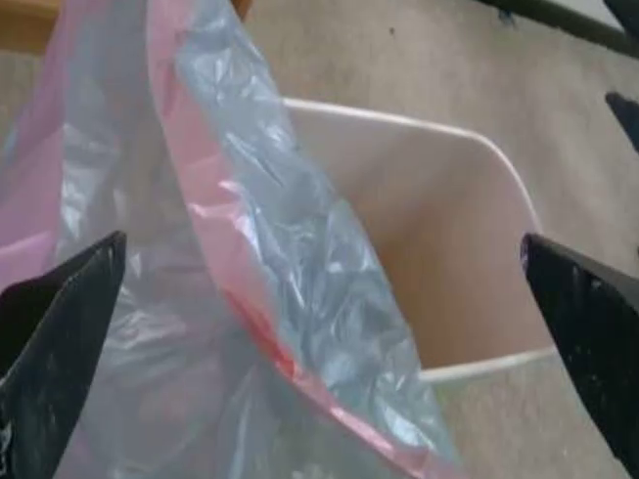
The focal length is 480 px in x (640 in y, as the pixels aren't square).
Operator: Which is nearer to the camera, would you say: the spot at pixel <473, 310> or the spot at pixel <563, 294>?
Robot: The spot at pixel <563, 294>
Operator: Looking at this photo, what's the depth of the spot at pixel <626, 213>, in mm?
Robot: About 1197 mm
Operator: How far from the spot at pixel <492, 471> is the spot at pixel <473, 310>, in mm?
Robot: About 327 mm
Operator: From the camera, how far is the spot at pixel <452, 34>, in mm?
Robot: About 1074 mm
